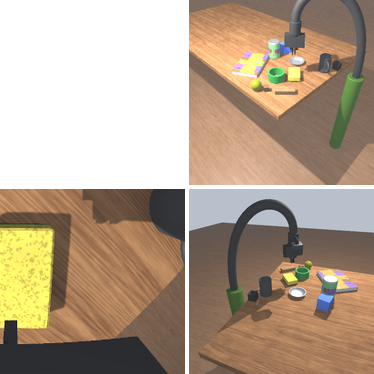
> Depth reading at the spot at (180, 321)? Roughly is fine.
120 cm
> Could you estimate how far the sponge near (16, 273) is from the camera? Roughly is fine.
22 cm
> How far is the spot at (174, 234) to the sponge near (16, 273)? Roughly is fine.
16 cm
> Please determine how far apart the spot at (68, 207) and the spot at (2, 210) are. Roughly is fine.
7 cm
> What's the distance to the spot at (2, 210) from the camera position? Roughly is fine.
22 cm
